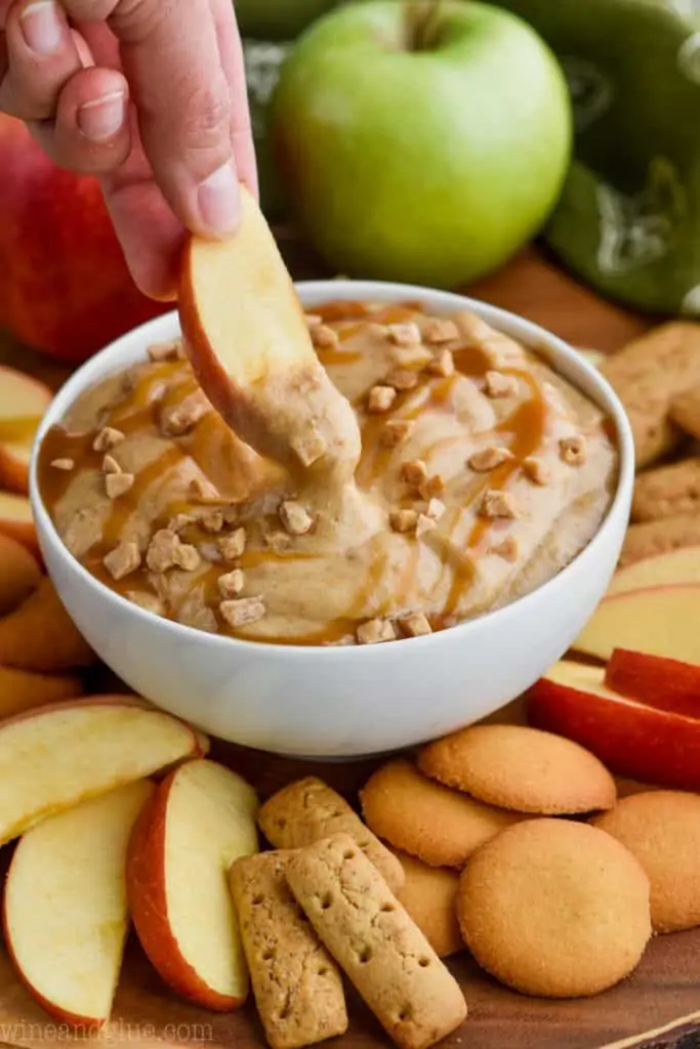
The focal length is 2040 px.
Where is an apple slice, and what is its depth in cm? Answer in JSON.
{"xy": [261, 349], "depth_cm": 43.1}
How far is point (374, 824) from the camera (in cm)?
44.7
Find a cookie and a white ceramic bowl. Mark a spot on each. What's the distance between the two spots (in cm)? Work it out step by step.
Cookie: pixel (521, 769), depth ≈ 44.8 cm
White ceramic bowl: pixel (341, 675), depth ≈ 42.5 cm
Offset in the image plane ≈ 4.5 cm
Depth offset = 44.8 − 42.5 = 2.3 cm
Distance = √(offset in the image plane² + depth offset²) = √(4.5² + 2.3²) = 5.1 cm
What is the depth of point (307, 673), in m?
0.425
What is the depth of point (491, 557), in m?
0.438
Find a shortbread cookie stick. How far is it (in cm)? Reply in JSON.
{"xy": [321, 822], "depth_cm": 44.5}
